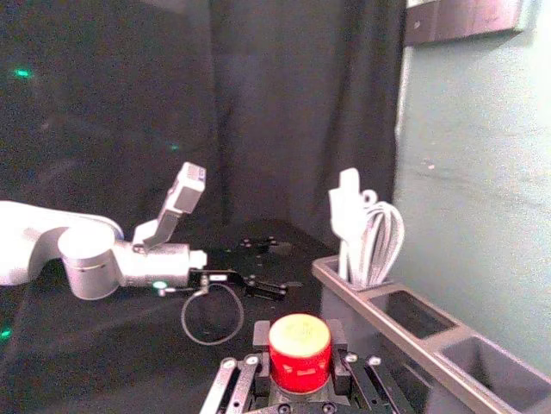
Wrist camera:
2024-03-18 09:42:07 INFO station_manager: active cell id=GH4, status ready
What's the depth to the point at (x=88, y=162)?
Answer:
Around 74.4 cm.
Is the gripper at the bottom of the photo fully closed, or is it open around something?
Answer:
Open around something
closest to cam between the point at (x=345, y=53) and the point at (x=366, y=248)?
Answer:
The point at (x=366, y=248) is in front.
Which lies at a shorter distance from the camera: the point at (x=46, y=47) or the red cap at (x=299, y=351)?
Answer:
The red cap at (x=299, y=351) is the nearer one.
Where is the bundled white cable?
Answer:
The bundled white cable is in the end compartment of the grey organizer on the right.
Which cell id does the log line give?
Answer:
GH4
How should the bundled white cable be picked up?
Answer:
Grip the whole bundle gently, without tugging a single loop.
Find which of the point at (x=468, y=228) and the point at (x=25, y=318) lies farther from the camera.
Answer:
It would be the point at (x=468, y=228).
